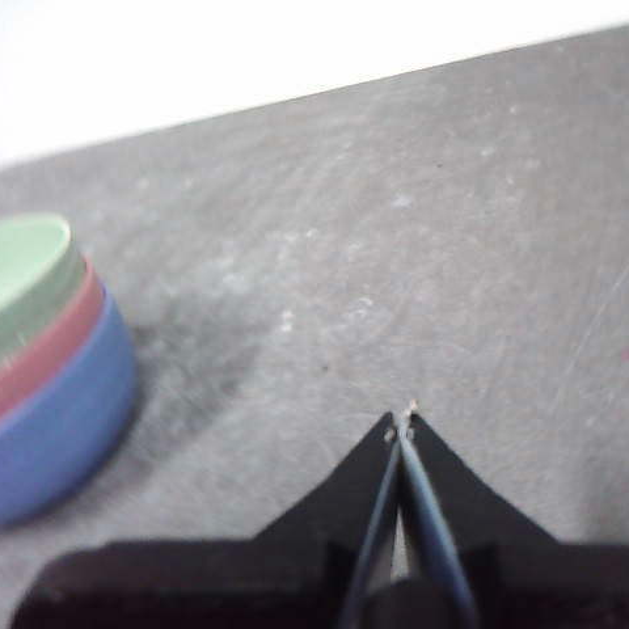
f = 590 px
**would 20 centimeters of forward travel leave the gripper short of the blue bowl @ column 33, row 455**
No.

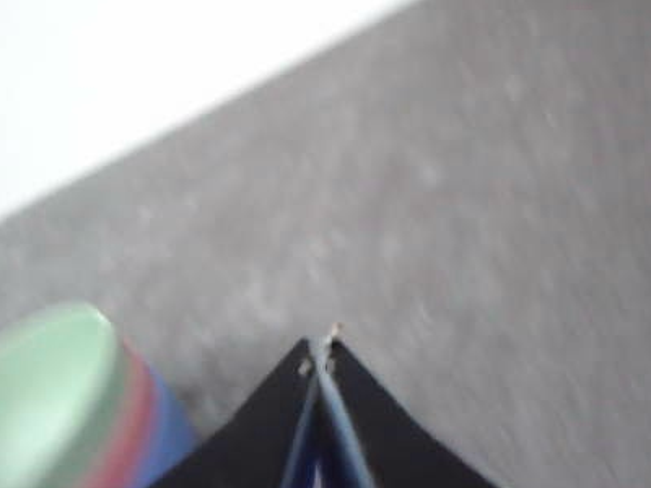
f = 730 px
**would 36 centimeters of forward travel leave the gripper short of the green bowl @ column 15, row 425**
No.

